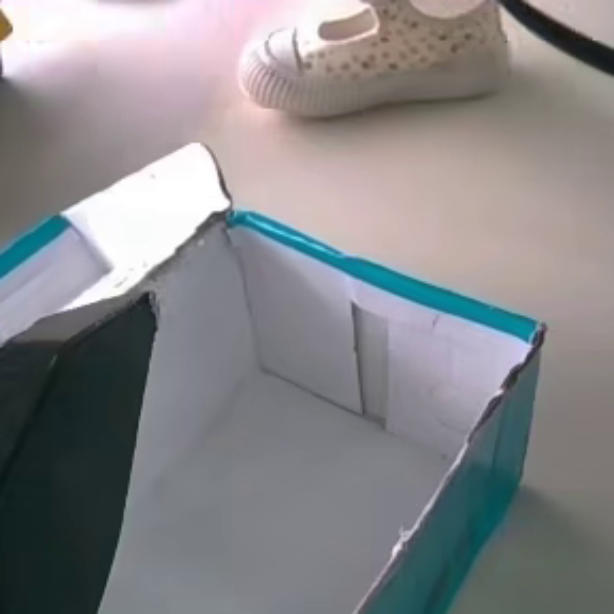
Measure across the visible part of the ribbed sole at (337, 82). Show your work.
Physical size ≈ 14.3 cm
Endpoints: (239, 77), (488, 91)
Size in pixels = sqrt((488 - 239)^2 + (91 - 77)^2) = 249 px
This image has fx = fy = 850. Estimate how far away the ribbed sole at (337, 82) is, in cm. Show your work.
Depth = focal length * physical size / size in pixels = 850 * 14.3 / 249 = 48.8 cm
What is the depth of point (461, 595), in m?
0.273
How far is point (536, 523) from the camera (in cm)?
29.1
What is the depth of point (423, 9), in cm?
45.9
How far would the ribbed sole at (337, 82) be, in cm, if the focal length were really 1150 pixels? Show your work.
Depth = focal length * physical size / size in pixels = 1150 * 14.3 / 249 = 66.0 cm
